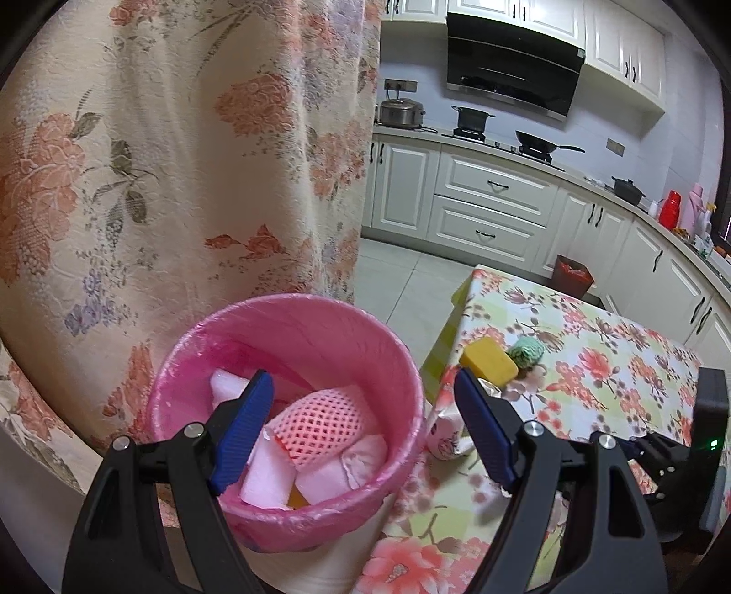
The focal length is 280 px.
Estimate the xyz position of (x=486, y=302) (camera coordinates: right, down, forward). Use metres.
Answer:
(0.208, 0.003, 0.447)

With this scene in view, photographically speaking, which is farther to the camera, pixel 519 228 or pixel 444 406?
pixel 519 228

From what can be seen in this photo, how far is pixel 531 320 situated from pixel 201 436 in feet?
1.585

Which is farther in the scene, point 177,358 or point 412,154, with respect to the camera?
point 412,154

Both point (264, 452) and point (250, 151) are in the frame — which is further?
point (264, 452)

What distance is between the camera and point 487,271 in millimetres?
532

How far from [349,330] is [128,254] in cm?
23.6

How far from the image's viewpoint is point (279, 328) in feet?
1.055

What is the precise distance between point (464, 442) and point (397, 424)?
0.226 feet

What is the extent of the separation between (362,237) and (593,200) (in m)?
1.585

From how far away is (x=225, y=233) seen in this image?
271mm

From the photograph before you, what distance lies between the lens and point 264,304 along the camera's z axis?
0.298m

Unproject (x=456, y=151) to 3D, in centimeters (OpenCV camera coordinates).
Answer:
(53.1, -85.9, 139.5)

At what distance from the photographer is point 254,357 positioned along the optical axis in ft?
1.077

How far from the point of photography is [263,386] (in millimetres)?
106

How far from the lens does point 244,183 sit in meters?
0.251

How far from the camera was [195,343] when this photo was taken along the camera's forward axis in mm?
245

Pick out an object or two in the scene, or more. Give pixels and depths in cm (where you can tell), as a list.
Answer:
- pink foam net (325, 425)
- pink bin (293, 320): 31.9 cm
- dark floor bin (574, 274): 128.2 cm
- floral curtain (183, 160): 19.0 cm
